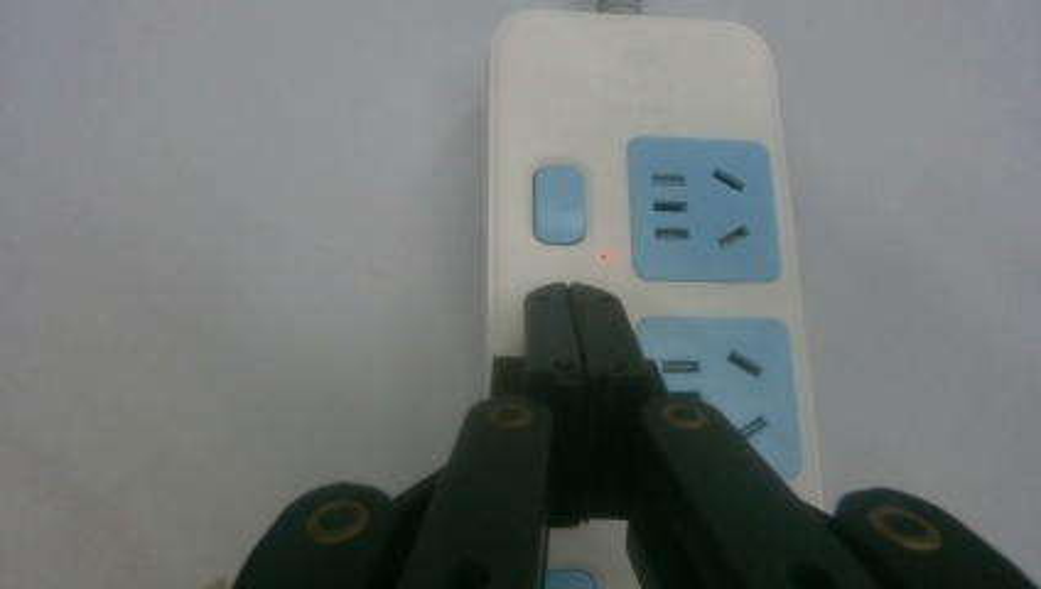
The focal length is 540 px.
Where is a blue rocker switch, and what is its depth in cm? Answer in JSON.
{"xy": [558, 202], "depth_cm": 12.0}
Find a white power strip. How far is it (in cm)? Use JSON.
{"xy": [615, 148], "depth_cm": 12.3}
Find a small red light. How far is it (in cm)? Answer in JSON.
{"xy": [605, 258], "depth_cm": 11.7}
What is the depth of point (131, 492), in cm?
12.6
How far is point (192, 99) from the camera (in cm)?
14.7
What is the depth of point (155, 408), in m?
0.130
